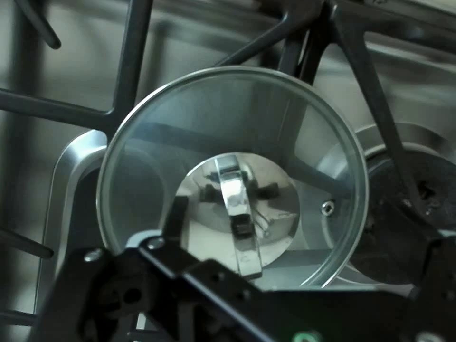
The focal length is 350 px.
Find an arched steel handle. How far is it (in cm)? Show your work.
Pixel: (226, 163)
Opposite edges: (226, 155), (252, 277)
Span in the image = √((252 - 226)² + (277 - 155)²) = 125 px
Real span ≈ 6.7 cm
Distance = focal length · real span / span in the image = 350 · 6.7 / 125 = 18.8 cm
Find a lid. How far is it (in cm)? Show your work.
Pixel: (224, 140)
Opposite edges: (111, 142), (366, 202)
Span in the image = √((366 - 111)² + (202 - 142)²) = 262 px
Real span ≈ 16.8 cm
Distance = focal length · real span / span in the image = 350 · 16.8 / 262 = 22.4 cm
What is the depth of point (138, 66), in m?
0.21
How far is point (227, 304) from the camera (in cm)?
8.2
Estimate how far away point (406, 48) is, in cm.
27.4
